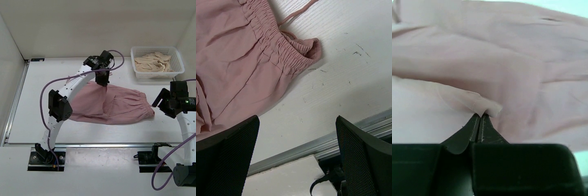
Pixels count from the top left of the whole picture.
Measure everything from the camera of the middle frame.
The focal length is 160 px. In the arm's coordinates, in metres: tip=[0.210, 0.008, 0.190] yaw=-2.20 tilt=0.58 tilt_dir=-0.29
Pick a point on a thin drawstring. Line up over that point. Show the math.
Thin drawstring: at (295, 13)
Spot straight below the gripper: (320, 78)
Offset right in the image ~ -0.047 m
Offset up in the image ~ 0.115 m
Image right, in the arm's axes = (cos(yaw), sin(yaw)) = (cos(-2.20), sin(-2.20)) = (-0.589, -0.808)
Image up, in the arm's axes = (-sin(yaw), cos(yaw)) = (0.808, -0.589)
Move = offset right * image right + offset up * image up = -0.047 * (-0.589, -0.808) + 0.115 * (0.808, -0.589) = (0.121, -0.030) m
New position = tip + move = (0.210, 0.008) + (0.121, -0.030) = (0.331, -0.022) m
Length of the move = sqrt(0.121**2 + (-0.030)**2) = 0.125 m
Lined up already (within 0.02 m)? 0.125 >= 0.02, so no
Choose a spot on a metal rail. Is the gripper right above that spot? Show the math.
Metal rail: at (307, 150)
Spot straight below the gripper: (320, 78)
Offset right in the image ~ -0.024 m
Offset up in the image ~ -0.182 m
Image right, in the arm's axes = (cos(yaw), sin(yaw)) = (cos(-2.20), sin(-2.20)) = (-0.589, -0.808)
Image up, in the arm's axes = (-sin(yaw), cos(yaw)) = (0.808, -0.589)
Move = offset right * image right + offset up * image up = -0.024 * (-0.589, -0.808) + (-0.182) * (0.808, -0.589) = (-0.133, 0.127) m
New position = tip + move = (0.210, 0.008) + (-0.133, 0.127) = (0.077, 0.135) m
Length of the move = sqrt((-0.133)**2 + 0.127**2) = 0.184 m
Lined up (within 0.02 m)? 0.184 >= 0.02, so no
